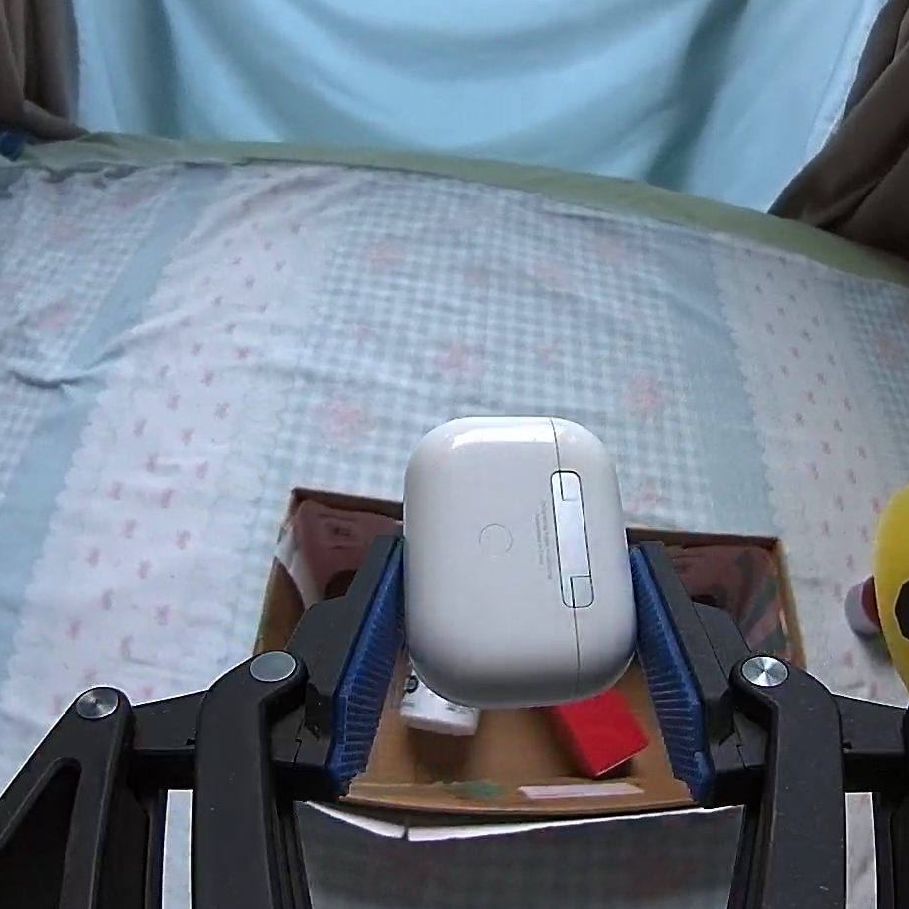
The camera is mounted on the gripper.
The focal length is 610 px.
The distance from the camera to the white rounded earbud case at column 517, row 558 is 10.3 cm.
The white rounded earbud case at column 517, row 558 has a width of 4.0 cm.
